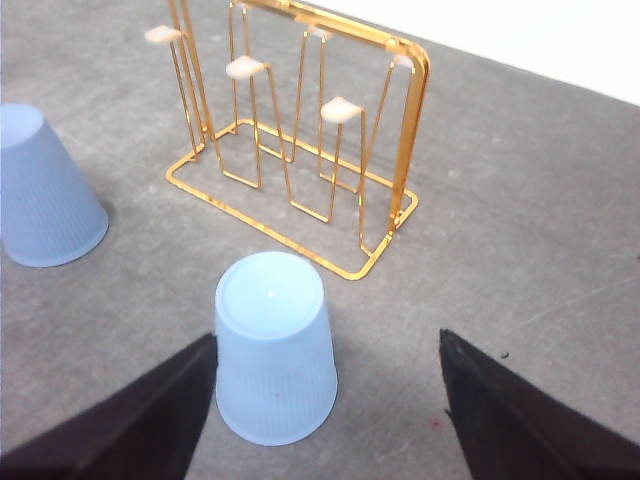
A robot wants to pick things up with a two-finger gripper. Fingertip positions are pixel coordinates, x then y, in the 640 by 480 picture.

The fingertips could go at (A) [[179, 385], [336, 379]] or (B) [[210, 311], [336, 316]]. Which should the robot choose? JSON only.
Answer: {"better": "B", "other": "slips"}

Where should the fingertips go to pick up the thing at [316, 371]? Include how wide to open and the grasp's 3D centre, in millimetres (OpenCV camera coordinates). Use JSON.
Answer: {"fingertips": [[199, 343], [345, 330]], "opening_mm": 82, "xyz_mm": [-31, 56, 256]}

